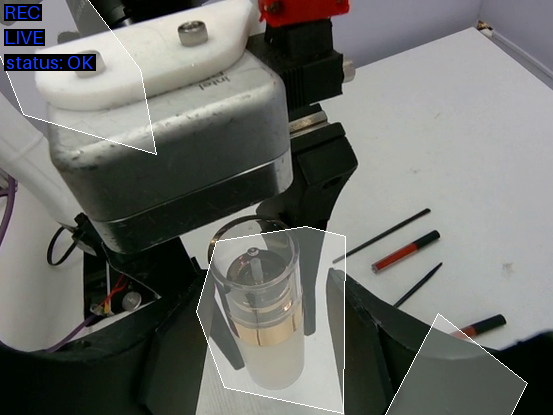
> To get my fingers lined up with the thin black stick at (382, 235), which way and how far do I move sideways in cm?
16.0 centimeters right
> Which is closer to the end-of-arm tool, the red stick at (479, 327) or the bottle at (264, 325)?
the bottle
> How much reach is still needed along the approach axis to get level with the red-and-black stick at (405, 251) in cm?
21.9 centimeters
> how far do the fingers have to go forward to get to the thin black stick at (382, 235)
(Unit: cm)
25.2 centimeters
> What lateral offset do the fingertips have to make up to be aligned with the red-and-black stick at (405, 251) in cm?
18.4 centimeters right
